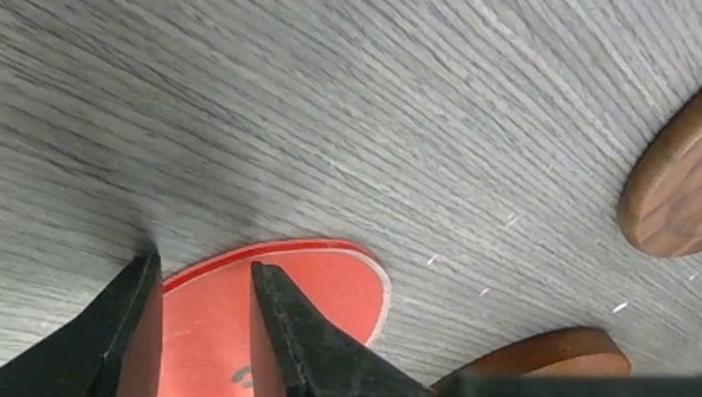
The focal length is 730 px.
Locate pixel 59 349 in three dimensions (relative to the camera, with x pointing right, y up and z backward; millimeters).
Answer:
(-38, -20, -89)

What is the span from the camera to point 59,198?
11.9 cm

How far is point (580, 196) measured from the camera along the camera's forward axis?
0.661ft

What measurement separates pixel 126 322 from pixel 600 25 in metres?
0.109

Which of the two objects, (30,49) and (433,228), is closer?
(30,49)

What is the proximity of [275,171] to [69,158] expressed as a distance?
41 mm

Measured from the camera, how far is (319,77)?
0.417 feet

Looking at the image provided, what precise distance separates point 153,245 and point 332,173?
0.039m

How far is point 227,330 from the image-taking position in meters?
0.172

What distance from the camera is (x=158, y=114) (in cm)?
11.6

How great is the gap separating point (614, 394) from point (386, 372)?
0.175 feet

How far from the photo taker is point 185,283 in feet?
0.496

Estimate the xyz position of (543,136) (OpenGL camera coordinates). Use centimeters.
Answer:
(4.2, 1.4, -17.3)

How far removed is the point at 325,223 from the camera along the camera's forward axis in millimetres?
160

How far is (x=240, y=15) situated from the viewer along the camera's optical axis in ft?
0.360

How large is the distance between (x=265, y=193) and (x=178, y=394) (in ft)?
0.232

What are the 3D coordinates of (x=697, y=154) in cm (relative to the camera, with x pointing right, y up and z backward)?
(8.4, 1.1, -19.7)

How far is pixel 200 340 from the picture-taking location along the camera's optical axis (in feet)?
0.556

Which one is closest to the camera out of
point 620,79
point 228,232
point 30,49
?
point 30,49

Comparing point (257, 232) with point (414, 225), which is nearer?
point (257, 232)

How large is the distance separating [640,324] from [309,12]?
0.232 m

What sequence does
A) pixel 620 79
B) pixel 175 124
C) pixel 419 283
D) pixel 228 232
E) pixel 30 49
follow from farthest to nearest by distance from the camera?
pixel 419 283 > pixel 620 79 > pixel 228 232 > pixel 175 124 > pixel 30 49

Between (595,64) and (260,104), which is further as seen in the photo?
(595,64)
